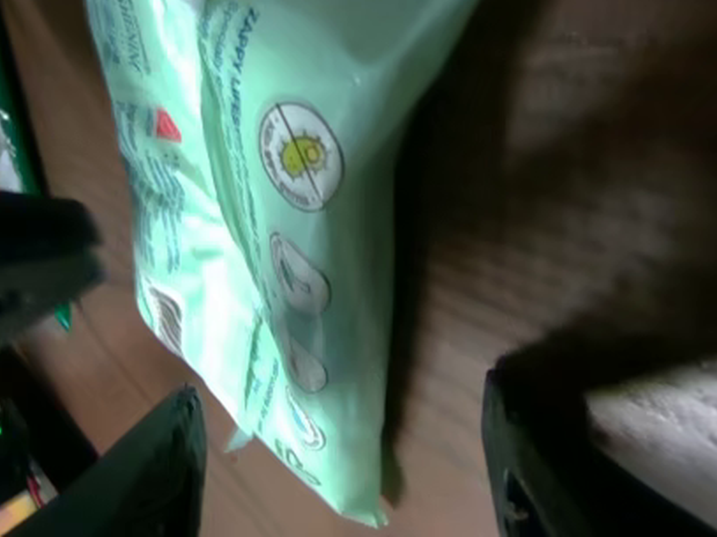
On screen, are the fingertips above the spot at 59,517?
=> Yes
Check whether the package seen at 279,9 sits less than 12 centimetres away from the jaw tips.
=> Yes
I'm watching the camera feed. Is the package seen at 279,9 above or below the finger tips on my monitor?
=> Above
